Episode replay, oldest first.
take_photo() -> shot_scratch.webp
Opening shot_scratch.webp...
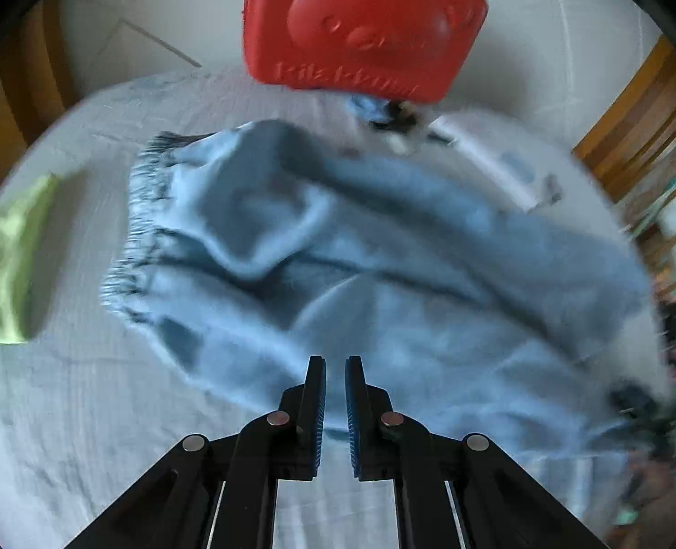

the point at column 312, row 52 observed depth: 10.3 in.
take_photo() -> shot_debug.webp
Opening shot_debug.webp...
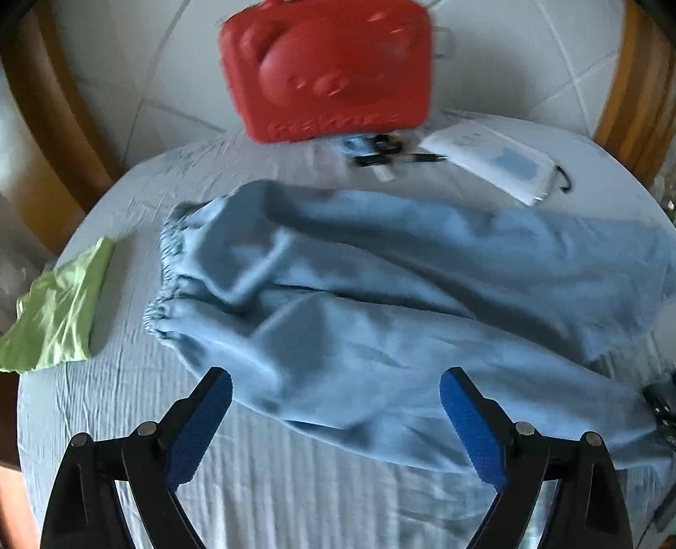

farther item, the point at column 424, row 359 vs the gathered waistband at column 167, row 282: The gathered waistband at column 167, row 282.
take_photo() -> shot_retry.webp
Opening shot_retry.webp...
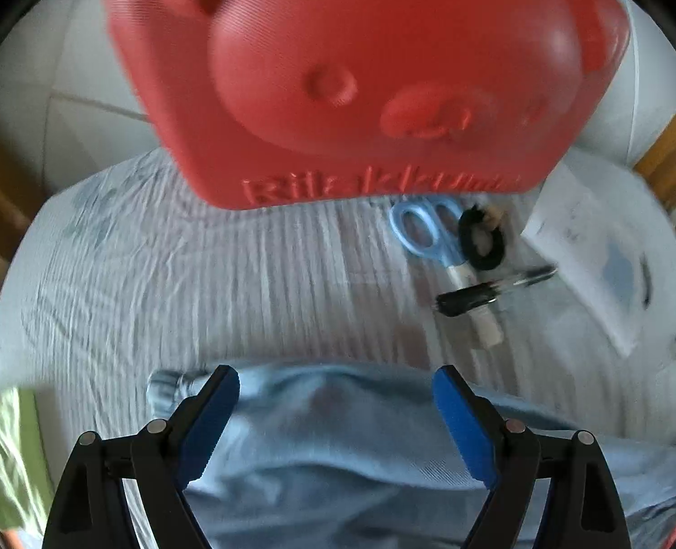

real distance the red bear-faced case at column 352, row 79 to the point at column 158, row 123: 3.8 in.
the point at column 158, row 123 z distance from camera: 4.2 in.
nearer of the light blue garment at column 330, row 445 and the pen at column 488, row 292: The light blue garment.
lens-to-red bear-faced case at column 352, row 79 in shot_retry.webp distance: 4.1 in.
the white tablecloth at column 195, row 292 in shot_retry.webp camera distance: 6.5 in.
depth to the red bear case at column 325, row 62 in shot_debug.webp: 11.2 in.
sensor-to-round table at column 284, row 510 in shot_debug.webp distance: 5.7 in.
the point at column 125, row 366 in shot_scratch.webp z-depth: 6.1 in.
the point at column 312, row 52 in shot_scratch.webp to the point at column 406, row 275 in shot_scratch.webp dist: 11.5 in.
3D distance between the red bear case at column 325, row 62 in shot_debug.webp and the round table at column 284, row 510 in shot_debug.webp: 18.3 in.
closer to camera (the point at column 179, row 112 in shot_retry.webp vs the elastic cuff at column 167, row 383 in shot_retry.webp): The point at column 179, row 112 in shot_retry.webp.
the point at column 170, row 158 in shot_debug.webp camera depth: 19.3 in.
